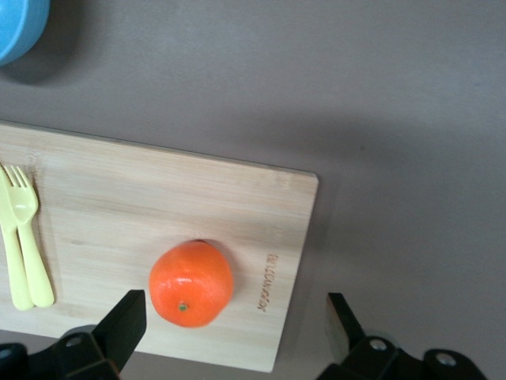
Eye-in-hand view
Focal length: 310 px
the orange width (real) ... 0.07 m.
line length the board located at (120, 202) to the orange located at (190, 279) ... 0.10 m.
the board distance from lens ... 0.29 m.
